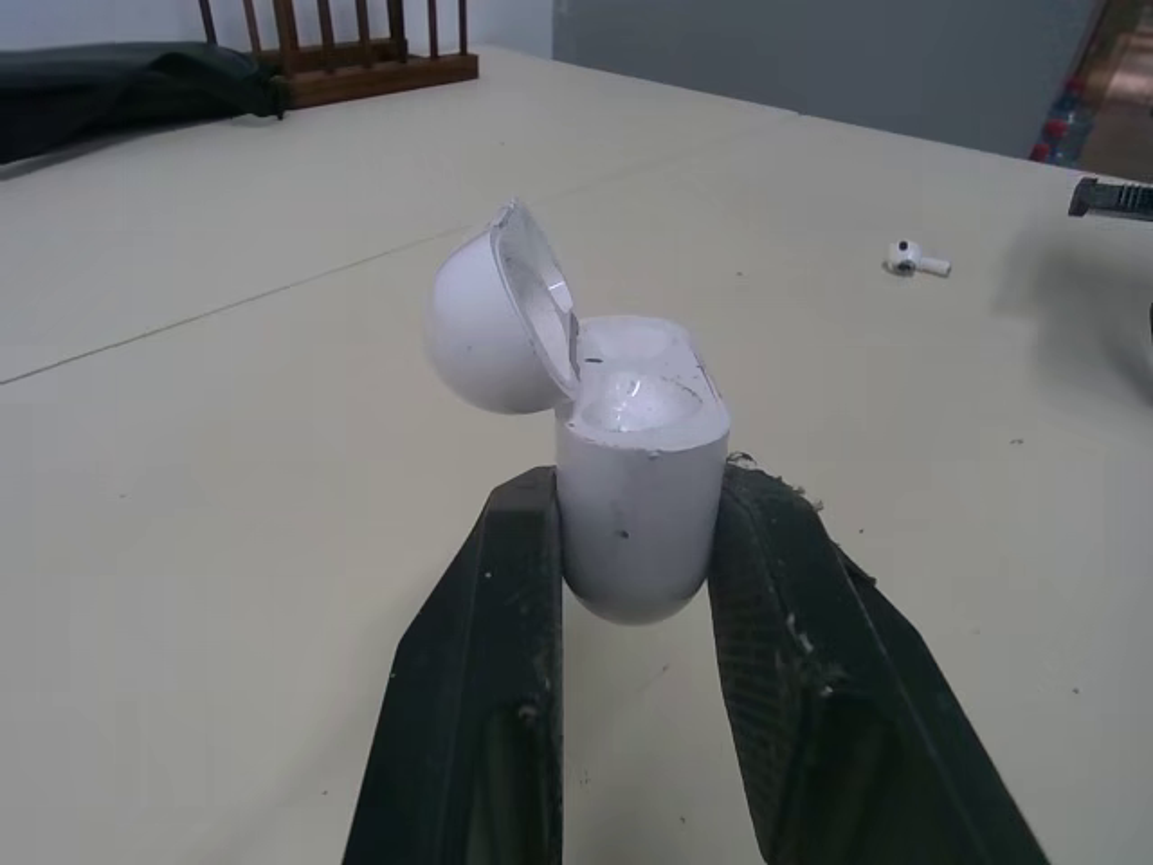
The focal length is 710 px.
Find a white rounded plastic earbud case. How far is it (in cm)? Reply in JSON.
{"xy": [642, 415], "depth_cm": 8.0}
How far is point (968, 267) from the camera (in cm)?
34.1
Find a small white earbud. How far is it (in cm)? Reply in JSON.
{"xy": [907, 260], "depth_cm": 32.9}
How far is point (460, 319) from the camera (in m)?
0.079
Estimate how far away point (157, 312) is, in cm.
27.1
